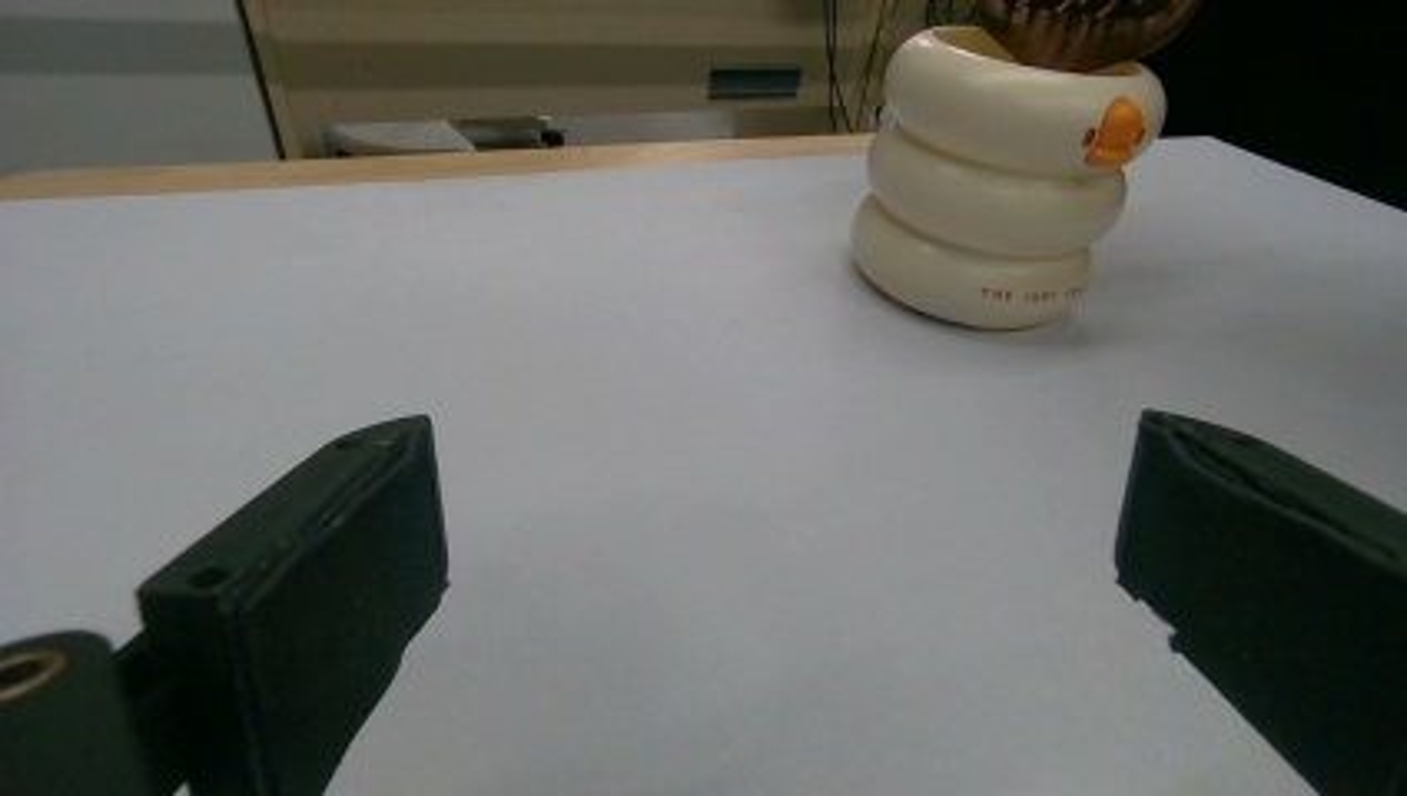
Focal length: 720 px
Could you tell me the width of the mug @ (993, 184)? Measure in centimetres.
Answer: Maybe 9.9 cm.
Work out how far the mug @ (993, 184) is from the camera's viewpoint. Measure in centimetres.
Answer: About 25.8 cm.
